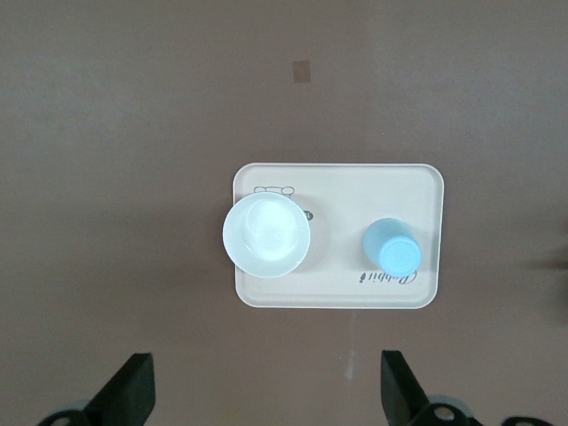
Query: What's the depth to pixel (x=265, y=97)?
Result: That's 21.6 in.
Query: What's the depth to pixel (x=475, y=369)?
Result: That's 23.5 in.
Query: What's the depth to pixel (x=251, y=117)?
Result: That's 21.8 in.
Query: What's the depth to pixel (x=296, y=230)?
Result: That's 21.8 in.
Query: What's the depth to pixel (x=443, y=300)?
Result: That's 23.0 in.
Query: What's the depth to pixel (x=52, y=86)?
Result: That's 22.1 in.
